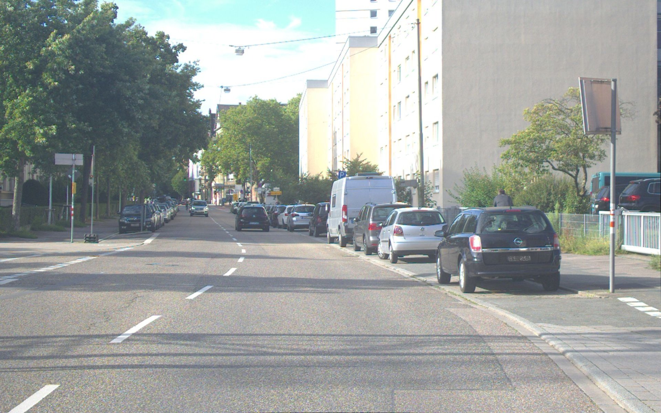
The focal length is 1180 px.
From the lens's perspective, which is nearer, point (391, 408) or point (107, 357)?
point (391, 408)

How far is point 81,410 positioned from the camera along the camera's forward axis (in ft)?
27.6

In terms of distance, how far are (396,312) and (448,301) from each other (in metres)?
2.42

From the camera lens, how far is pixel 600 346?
12.3 meters

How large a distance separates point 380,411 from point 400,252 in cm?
2299

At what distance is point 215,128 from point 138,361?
63483 millimetres

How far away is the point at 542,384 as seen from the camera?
974 cm

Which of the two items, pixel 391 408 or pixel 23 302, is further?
pixel 23 302

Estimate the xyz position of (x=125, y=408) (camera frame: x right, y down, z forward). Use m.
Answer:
(-1.46, 1.47, 8.48)

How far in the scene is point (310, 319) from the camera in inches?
605

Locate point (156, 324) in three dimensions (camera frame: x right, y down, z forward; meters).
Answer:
(-2.09, 1.48, 14.35)

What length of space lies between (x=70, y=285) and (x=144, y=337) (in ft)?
28.3

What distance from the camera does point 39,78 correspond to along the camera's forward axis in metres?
46.4

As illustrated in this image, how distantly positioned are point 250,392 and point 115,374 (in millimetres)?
1527

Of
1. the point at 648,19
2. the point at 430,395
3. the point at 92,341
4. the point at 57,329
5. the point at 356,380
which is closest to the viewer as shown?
the point at 430,395

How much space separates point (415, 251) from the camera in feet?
102

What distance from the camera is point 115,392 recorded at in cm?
921

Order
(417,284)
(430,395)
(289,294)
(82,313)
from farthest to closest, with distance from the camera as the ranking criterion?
(417,284)
(289,294)
(82,313)
(430,395)

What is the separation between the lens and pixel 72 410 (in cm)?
842

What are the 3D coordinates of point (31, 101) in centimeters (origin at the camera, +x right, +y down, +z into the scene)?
(-1151, -388, 4575)

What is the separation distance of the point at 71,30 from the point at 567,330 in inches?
1451

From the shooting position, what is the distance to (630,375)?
10.0 m

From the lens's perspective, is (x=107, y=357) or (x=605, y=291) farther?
(x=605, y=291)
